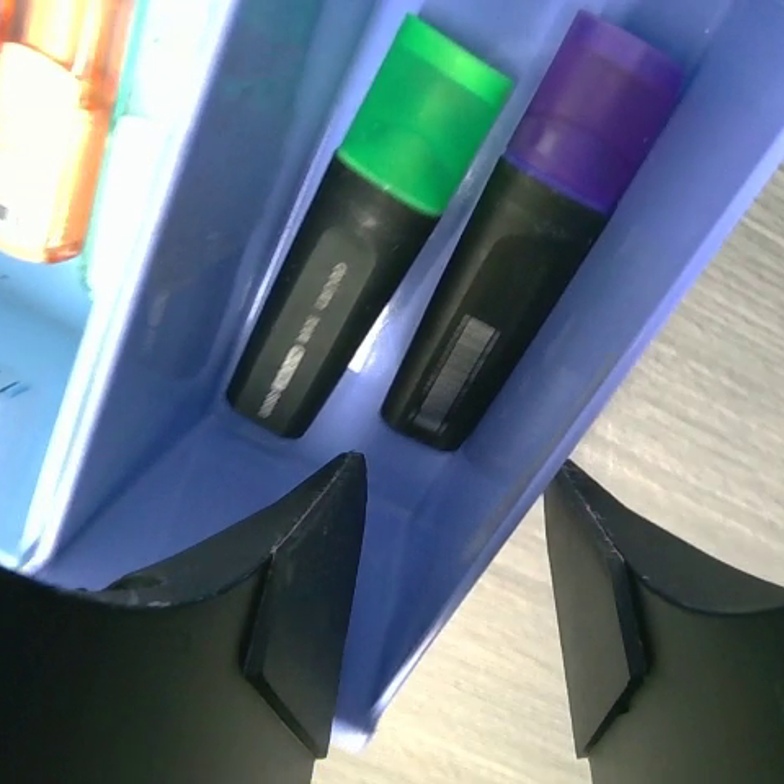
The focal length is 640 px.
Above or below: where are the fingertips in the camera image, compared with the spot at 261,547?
above
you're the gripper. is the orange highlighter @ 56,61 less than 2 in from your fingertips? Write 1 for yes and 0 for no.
0
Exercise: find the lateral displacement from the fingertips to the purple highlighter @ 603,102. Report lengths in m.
0.030 m right
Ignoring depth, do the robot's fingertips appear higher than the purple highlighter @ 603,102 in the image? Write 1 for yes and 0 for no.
0
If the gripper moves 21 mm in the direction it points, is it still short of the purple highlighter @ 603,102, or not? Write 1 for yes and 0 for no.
1
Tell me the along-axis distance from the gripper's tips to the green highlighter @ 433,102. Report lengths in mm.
approx. 44 mm
